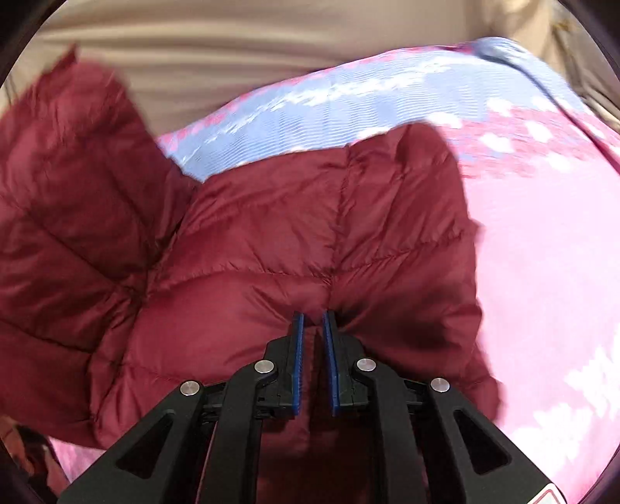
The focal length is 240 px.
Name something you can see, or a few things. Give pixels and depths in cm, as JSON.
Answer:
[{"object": "jacket", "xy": [271, 248], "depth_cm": 15.0}]

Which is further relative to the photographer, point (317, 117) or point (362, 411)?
point (317, 117)

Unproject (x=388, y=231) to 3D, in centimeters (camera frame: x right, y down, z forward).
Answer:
(4.7, -1.8, 13.5)

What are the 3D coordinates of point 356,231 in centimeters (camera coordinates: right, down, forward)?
(3.0, -1.8, 14.4)

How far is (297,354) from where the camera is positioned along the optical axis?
8.7 cm

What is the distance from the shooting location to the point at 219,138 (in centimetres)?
39.8

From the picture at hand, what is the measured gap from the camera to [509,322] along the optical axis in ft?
0.366

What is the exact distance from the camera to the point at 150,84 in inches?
14.43

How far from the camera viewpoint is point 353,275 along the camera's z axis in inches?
5.20

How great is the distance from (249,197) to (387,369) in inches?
6.06

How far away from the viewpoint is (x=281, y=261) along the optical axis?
14.6 cm

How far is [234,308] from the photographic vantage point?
13.0 centimetres

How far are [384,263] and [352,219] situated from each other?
0.038m

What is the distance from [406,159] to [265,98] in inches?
14.87

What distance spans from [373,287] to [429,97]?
0.291 metres

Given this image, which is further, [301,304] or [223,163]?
[223,163]

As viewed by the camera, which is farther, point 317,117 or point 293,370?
point 317,117

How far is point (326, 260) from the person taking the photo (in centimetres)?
14.5
